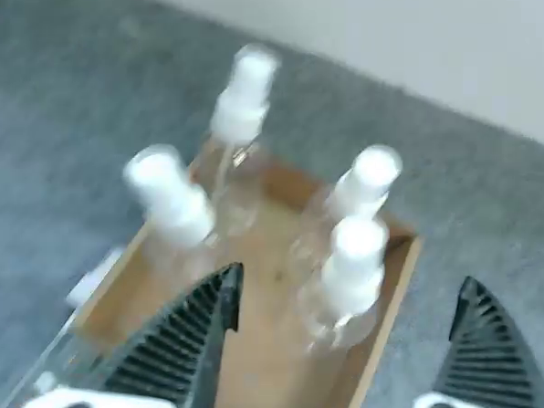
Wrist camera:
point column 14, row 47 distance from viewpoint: 0.338 m
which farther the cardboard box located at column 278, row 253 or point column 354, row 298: the cardboard box located at column 278, row 253
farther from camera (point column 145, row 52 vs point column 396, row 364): point column 145, row 52
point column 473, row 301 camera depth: 0.102 m
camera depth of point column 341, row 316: 0.176 m
